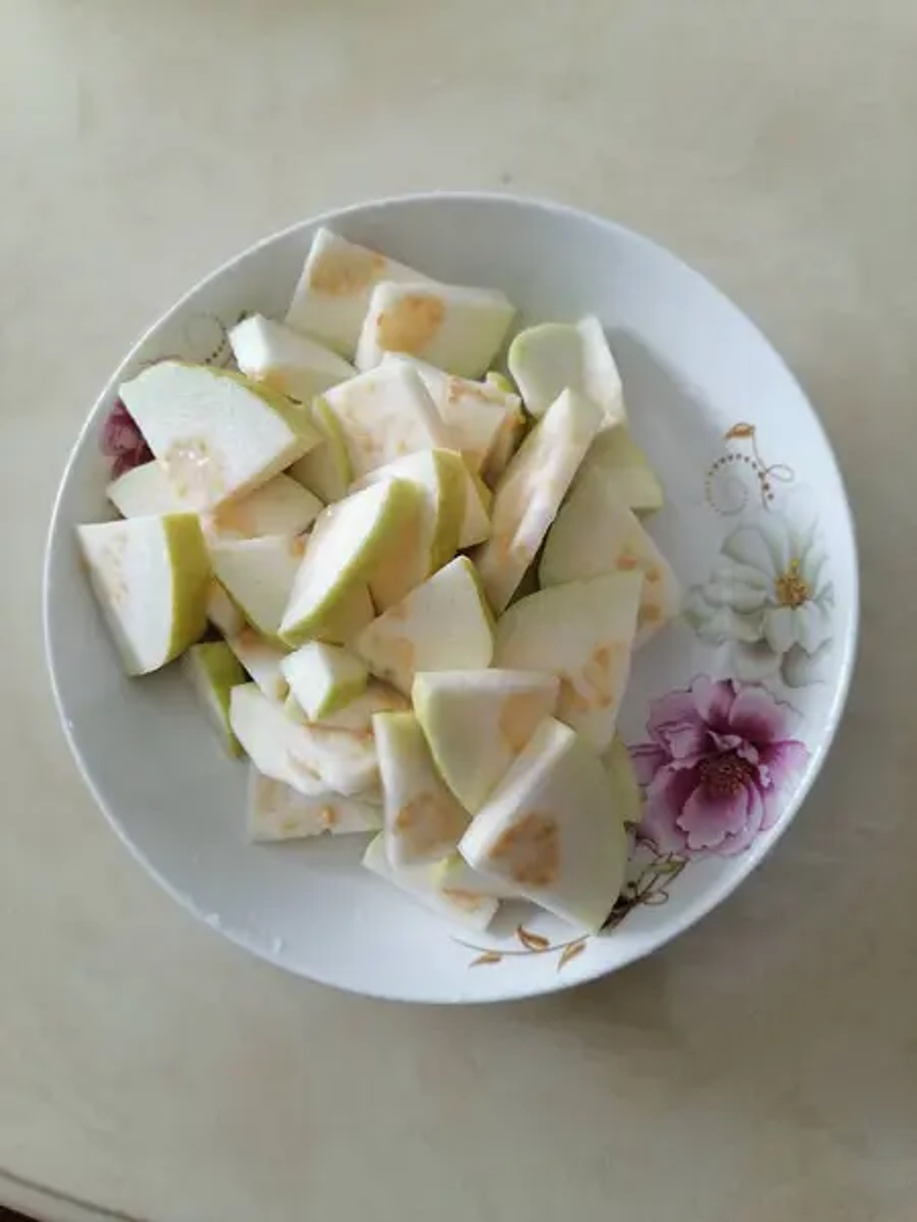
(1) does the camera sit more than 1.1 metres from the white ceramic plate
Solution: no
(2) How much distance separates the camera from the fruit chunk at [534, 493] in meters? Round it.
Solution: 0.49 metres
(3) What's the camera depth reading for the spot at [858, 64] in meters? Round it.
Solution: 0.55 metres
